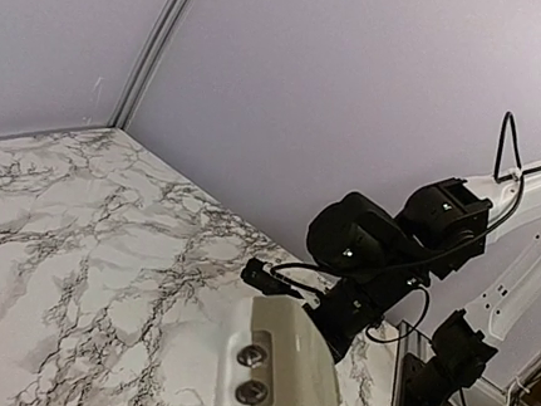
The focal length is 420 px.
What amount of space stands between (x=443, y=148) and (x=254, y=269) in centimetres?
43.6

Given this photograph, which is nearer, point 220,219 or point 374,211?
point 374,211

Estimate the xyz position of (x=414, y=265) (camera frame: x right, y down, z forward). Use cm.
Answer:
(13.4, 5.7, 37.4)

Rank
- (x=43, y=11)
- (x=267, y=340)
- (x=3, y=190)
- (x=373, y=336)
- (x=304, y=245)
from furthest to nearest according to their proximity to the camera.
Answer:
(x=304, y=245), (x=373, y=336), (x=43, y=11), (x=3, y=190), (x=267, y=340)

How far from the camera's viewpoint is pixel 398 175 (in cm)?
73.0

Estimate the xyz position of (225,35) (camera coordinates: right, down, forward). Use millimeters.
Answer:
(-90, -329, 790)

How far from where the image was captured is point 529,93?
2.059ft

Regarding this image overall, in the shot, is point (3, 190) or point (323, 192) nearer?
point (3, 190)

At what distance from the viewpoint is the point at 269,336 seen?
74 mm

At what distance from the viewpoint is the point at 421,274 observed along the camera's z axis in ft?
1.26

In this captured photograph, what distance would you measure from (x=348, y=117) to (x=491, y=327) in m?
0.43

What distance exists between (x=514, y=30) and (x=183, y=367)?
0.73m

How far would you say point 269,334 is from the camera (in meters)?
0.07

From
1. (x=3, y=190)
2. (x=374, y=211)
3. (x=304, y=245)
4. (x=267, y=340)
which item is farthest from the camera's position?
(x=304, y=245)

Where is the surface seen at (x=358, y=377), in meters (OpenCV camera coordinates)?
(0.123, 0.244, 0.551)

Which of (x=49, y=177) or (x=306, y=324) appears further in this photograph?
(x=49, y=177)

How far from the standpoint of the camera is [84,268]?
1.497 ft

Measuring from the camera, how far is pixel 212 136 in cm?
83.4

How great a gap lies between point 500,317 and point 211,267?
1.341ft

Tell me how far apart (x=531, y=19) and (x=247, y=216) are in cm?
65.6

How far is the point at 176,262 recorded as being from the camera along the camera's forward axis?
0.57 metres

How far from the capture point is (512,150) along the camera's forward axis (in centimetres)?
65.2

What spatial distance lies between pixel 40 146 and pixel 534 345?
0.98 meters
